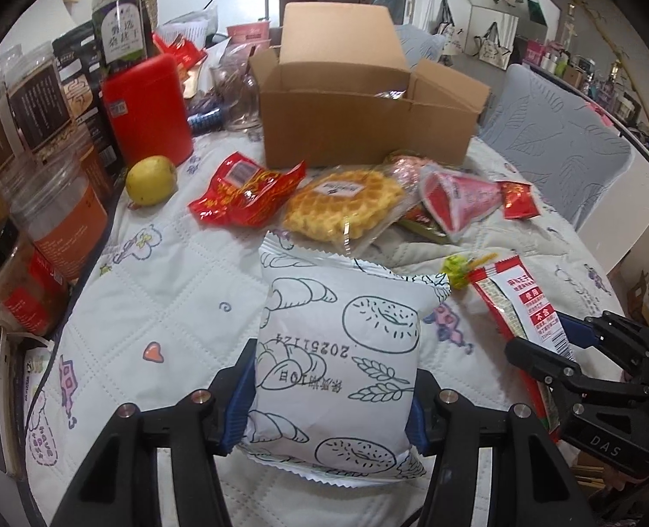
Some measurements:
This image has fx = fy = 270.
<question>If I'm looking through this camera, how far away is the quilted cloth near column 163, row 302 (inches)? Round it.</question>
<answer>6 inches</answer>
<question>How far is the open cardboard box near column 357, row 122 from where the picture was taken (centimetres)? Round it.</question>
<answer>23 centimetres</answer>
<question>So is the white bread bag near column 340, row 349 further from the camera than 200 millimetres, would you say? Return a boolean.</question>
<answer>false</answer>
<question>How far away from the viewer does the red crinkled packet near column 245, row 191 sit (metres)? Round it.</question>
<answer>0.20 metres</answer>
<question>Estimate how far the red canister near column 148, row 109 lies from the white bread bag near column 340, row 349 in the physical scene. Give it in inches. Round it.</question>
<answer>12 inches</answer>
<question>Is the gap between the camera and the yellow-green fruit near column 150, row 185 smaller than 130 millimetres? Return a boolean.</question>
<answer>false</answer>
